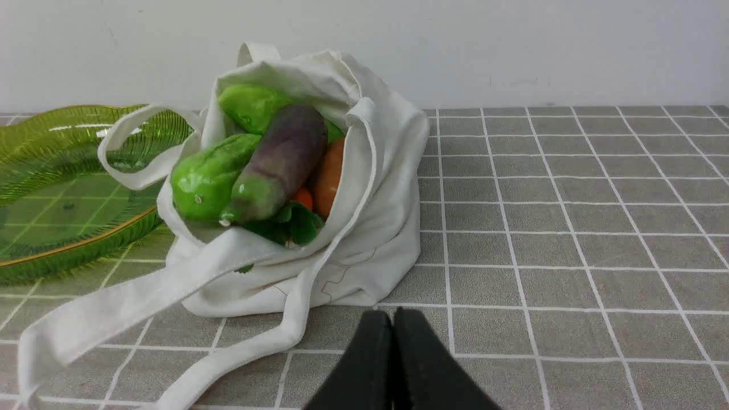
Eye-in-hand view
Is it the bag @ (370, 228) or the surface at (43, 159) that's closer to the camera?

bag @ (370, 228)

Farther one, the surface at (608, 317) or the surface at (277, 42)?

surface at (277, 42)

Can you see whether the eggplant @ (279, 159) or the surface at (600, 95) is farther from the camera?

surface at (600, 95)

